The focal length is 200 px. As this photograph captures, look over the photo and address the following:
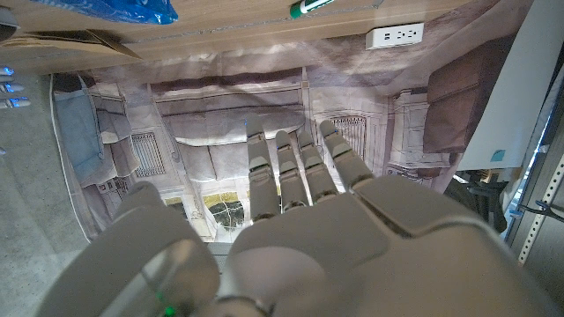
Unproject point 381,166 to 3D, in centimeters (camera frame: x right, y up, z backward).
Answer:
(38.1, -1.3, -72.7)

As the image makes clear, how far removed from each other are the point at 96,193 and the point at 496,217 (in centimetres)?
241.3

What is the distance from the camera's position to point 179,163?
2.940 feet

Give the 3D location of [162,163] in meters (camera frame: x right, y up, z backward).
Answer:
(-0.528, -0.001, -0.904)

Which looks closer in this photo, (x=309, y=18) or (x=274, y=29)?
(x=309, y=18)

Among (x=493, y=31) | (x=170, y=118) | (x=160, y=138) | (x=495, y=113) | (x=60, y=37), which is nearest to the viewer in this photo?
(x=60, y=37)

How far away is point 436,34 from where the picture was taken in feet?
1.93

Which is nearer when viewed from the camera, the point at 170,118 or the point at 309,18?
the point at 309,18

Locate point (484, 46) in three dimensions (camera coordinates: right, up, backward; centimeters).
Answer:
(57.0, 29.7, -54.5)

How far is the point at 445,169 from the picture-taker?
69.3 centimetres

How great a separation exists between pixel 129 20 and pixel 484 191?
1889 millimetres

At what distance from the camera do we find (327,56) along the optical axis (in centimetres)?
66.6

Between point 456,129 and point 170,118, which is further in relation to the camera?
point 170,118

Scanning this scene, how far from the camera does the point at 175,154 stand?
87.9 cm

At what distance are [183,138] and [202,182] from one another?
179mm

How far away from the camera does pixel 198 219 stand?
99.4 cm

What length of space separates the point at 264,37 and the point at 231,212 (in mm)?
707

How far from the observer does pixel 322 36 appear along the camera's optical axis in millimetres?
616

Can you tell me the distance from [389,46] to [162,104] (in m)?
0.80

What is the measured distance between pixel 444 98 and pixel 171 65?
94.0cm

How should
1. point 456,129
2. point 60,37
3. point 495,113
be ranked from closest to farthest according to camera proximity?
1. point 60,37
2. point 456,129
3. point 495,113

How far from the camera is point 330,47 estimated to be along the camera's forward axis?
657 mm

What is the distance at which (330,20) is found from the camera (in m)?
0.45
